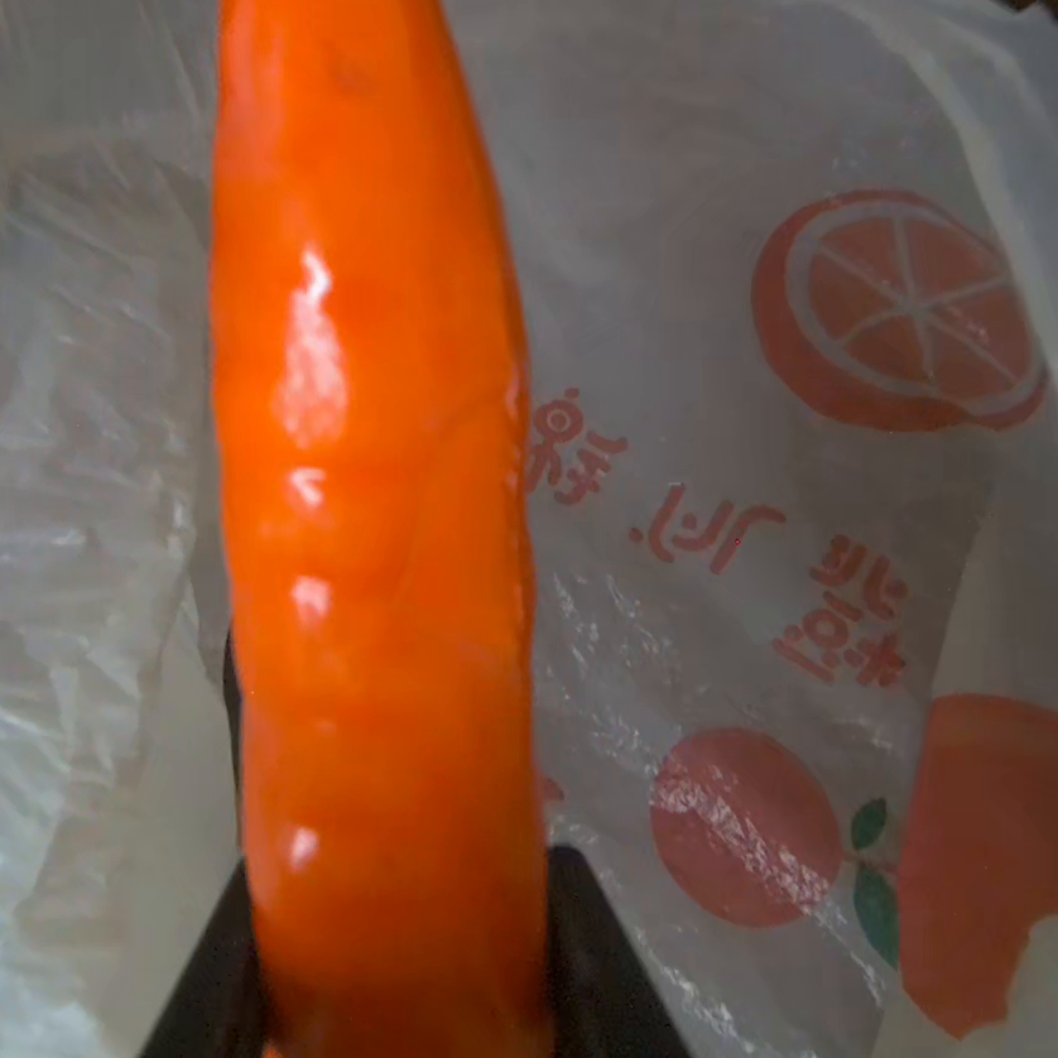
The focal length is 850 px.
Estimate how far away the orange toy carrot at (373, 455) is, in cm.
6.1
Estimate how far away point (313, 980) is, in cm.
6.8
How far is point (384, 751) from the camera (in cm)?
6.3
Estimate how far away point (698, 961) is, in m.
0.222
